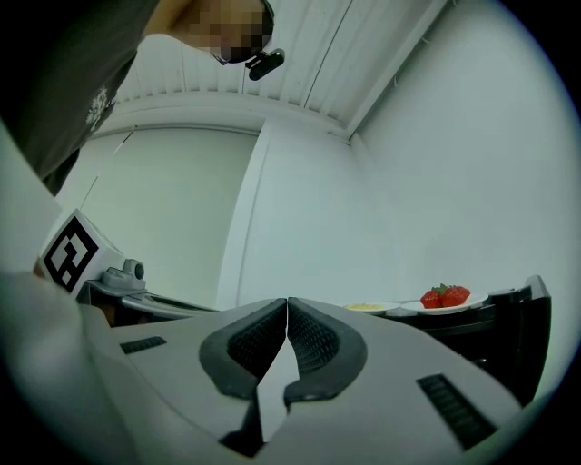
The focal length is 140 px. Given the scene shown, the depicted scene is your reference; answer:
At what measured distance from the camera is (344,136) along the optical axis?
4.463 feet

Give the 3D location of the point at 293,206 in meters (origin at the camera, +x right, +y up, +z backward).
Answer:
(0.026, 0.151, -0.831)

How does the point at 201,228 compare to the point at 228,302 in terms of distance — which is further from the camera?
the point at 201,228

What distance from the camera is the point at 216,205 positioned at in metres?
0.888

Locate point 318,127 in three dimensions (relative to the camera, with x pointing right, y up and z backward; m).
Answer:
(0.323, 1.163, -1.310)

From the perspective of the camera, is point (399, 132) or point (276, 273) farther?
point (399, 132)

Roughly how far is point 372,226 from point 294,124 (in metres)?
1.251

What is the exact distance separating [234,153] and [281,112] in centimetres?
69.4

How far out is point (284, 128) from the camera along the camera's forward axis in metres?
1.148

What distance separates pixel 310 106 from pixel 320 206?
1.298 meters

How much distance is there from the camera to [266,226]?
29.05 inches

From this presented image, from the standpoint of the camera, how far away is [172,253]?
2.264 ft

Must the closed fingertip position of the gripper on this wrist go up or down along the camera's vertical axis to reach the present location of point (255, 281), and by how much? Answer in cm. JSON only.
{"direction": "down", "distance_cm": 18.5}

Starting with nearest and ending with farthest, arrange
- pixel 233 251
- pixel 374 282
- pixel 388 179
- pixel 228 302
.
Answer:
pixel 228 302 → pixel 233 251 → pixel 374 282 → pixel 388 179

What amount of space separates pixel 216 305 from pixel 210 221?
54.5cm

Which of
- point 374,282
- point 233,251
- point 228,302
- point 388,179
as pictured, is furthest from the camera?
point 388,179

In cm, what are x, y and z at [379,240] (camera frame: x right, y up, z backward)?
(65.2, -6.6, -89.4)

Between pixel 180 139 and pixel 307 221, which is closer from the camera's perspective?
pixel 307 221

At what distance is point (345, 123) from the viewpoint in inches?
50.40

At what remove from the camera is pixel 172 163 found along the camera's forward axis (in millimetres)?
897

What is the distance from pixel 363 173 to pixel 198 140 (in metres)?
1.632

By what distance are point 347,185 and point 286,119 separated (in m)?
0.989

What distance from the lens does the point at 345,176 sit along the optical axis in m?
1.085

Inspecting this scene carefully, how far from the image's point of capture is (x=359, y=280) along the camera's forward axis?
2.481ft

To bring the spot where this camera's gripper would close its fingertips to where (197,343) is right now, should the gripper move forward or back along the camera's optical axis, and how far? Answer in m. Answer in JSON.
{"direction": "back", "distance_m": 0.065}

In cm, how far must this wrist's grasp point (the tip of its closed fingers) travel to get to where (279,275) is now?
57.9

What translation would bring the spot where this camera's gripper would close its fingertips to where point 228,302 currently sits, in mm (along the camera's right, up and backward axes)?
(-264, -266, -434)
